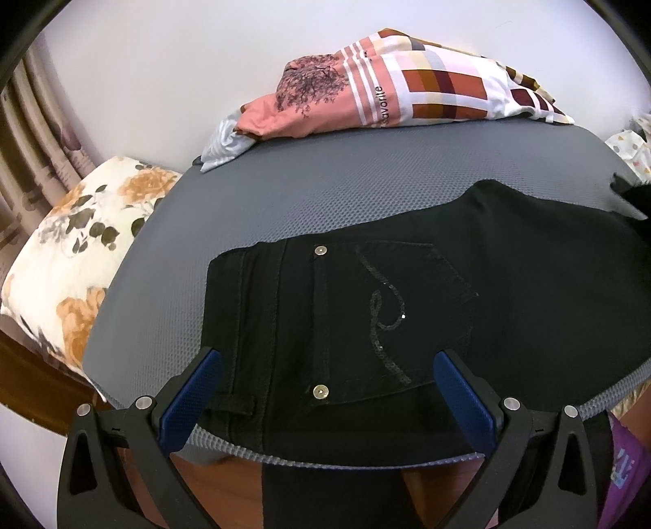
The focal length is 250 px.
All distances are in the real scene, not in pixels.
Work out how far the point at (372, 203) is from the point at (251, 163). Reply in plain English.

310 millimetres

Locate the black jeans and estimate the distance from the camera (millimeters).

(447, 293), 177 millimetres

